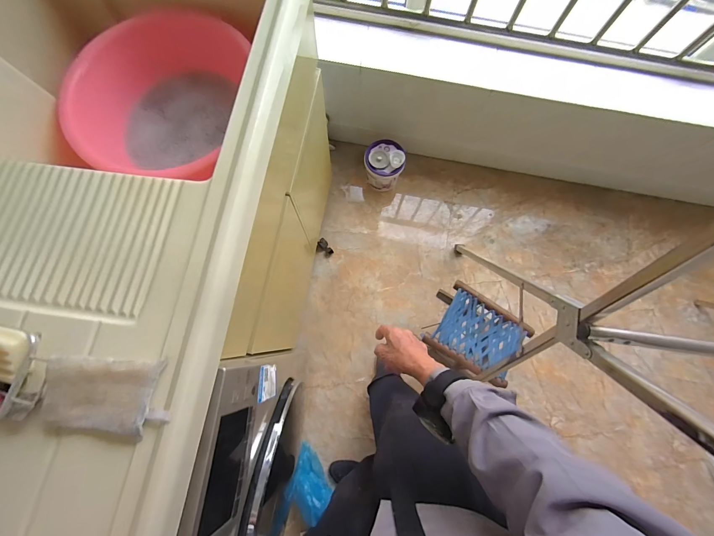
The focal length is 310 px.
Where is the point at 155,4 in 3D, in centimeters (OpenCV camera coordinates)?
(-48.1, -62.8, 75.1)

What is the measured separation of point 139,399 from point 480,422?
39.3 centimetres

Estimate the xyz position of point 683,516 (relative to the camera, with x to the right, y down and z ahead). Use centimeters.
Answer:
(116.9, 89.1, 112.7)

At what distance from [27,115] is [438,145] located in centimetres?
123.9

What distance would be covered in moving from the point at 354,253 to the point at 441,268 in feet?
1.196

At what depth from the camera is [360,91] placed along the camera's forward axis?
1.215m

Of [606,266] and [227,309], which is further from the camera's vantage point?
[606,266]

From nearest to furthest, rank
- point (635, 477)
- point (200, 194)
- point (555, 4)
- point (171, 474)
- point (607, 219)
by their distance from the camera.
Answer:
1. point (171, 474)
2. point (200, 194)
3. point (555, 4)
4. point (635, 477)
5. point (607, 219)

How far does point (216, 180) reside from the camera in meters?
0.443

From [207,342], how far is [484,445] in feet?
1.139

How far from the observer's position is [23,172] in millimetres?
461

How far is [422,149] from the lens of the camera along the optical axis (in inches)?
53.60

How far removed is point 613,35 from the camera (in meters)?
0.878

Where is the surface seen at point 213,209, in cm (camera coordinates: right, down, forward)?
(-19.7, -8.0, 43.3)

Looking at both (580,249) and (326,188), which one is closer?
(326,188)

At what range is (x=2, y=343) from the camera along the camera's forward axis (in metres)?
0.343

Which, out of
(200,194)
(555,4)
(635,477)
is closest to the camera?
(200,194)

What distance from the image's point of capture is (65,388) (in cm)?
36.2

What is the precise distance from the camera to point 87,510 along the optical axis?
1.154ft

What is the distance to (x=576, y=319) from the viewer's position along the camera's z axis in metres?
0.504

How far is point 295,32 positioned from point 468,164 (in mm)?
1059

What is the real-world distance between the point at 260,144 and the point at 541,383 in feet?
4.222

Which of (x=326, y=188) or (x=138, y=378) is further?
(x=326, y=188)
